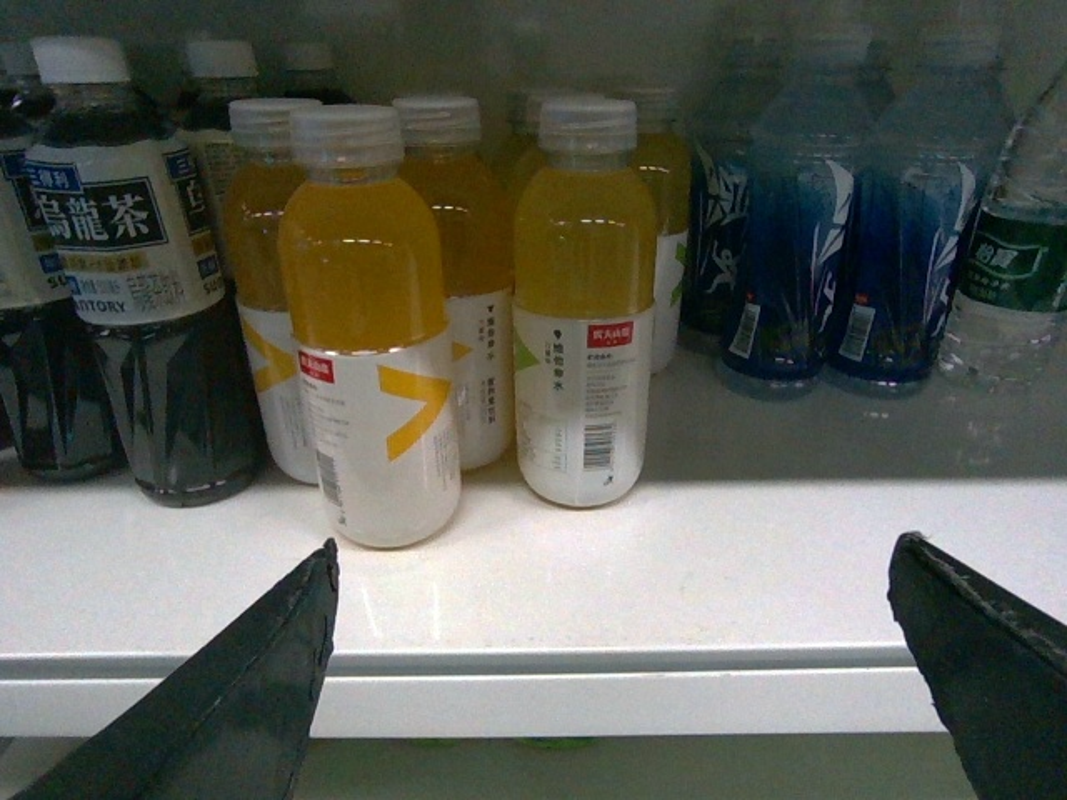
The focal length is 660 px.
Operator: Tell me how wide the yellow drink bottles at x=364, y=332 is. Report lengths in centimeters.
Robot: 6.0cm.
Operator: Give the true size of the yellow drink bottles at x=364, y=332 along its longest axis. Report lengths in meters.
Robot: 0.185m.
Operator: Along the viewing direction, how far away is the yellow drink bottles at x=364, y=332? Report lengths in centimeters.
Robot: 25.6cm.
